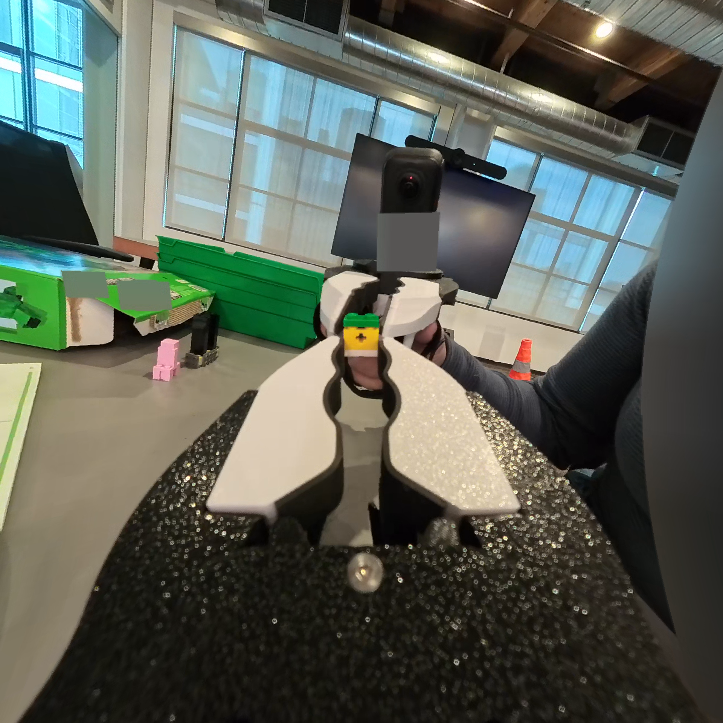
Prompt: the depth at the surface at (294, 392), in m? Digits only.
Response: 0.094

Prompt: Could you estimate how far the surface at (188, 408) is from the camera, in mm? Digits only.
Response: 277

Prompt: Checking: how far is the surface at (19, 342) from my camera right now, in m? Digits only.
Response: 0.306

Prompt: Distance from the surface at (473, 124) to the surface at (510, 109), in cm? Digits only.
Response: 50.3

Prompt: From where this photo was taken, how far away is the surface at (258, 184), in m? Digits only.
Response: 3.773

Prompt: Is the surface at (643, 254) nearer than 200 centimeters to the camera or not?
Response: no

